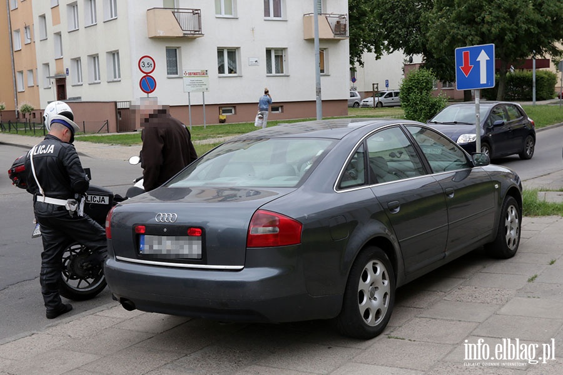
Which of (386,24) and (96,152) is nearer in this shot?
(96,152)

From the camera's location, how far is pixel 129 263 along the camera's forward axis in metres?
4.68

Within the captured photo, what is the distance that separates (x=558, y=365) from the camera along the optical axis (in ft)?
13.5

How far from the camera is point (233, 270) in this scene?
4.27m

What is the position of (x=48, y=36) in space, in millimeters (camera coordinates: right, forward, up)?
(-14292, 42312, 9266)

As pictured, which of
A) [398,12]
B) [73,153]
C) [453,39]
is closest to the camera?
[73,153]

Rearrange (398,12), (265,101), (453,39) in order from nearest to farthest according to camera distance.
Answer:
(265,101)
(453,39)
(398,12)

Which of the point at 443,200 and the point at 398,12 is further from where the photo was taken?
the point at 398,12

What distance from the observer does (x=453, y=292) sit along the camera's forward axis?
5922 mm

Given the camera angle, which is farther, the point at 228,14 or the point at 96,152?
the point at 228,14

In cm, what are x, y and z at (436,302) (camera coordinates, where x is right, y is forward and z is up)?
(127, 564, -94)

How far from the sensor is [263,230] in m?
4.22

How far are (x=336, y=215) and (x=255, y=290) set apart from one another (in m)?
0.77

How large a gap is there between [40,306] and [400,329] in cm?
328

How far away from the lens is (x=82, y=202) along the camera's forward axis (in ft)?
19.2

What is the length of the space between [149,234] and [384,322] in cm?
177

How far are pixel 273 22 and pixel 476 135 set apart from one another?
2851cm

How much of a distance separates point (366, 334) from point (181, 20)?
101 feet

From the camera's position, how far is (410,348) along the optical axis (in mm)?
4578

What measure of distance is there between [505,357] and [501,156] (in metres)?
13.9

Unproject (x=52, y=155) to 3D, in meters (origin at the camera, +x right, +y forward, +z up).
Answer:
(-1.87, 5.64, 0.26)

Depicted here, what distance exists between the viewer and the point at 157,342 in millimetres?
4992

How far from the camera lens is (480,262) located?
22.9 feet
